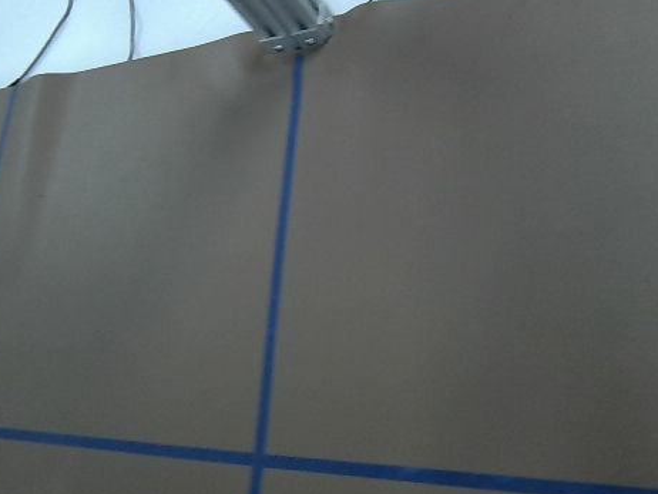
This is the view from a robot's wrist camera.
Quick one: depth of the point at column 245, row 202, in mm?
606 millimetres
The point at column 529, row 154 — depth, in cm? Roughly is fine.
51 centimetres
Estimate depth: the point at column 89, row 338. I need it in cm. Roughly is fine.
64 centimetres
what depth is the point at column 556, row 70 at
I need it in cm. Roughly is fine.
52 centimetres
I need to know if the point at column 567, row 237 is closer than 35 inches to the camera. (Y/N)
Y
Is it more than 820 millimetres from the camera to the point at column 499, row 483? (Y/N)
N
